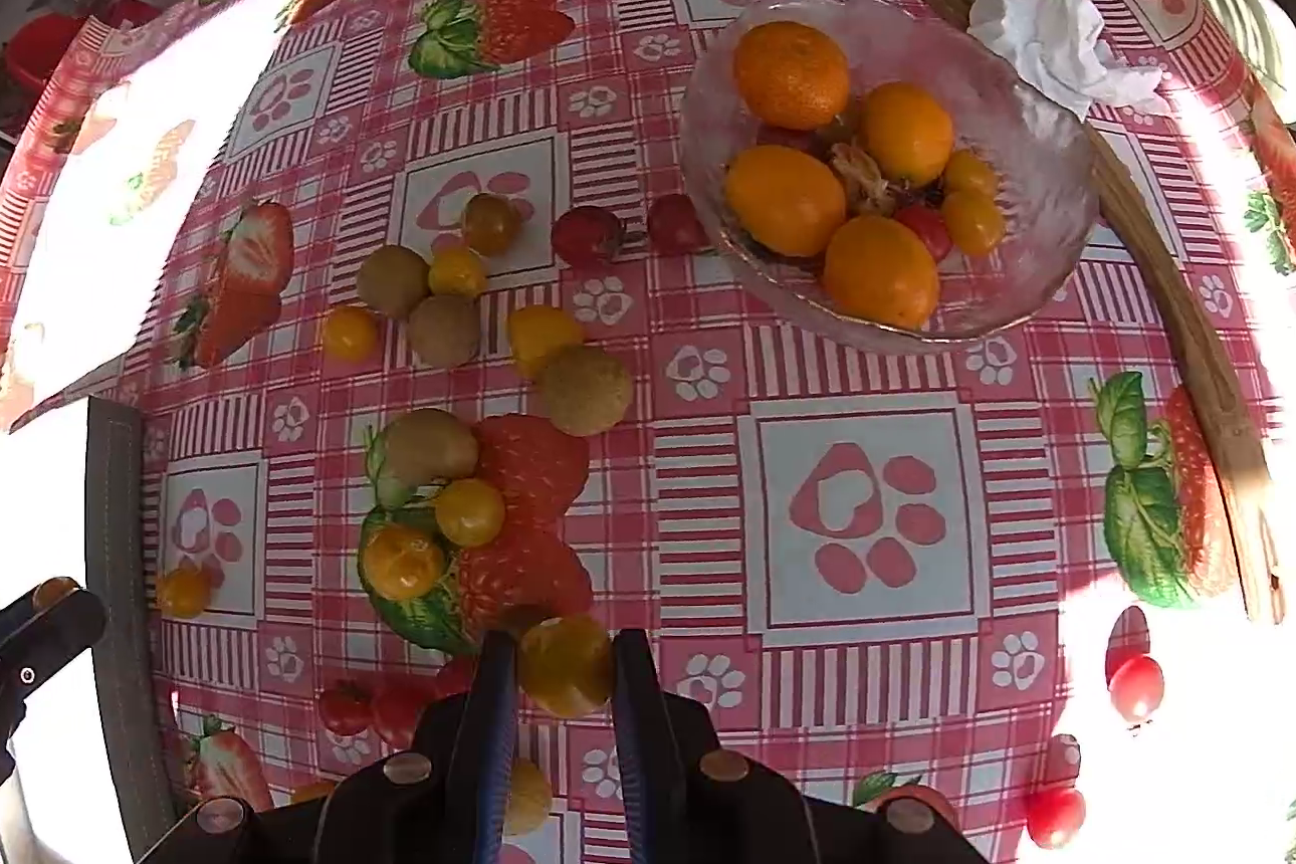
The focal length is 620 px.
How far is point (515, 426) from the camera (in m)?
0.20
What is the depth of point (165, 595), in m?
0.21
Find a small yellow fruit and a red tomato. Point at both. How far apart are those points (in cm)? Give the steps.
Small yellow fruit: at (538, 328), depth ≈ 18.0 cm
Red tomato: at (1047, 813), depth ≈ 12.4 cm
Gap across the image ≈ 21.1 cm
Depth gap = 18.0 − 12.4 = 5.6 cm
Straight-line distance = √(gap across the image² + depth gap²) = √(21.1² + 5.6²) = 21.8 cm
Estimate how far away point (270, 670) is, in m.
0.22
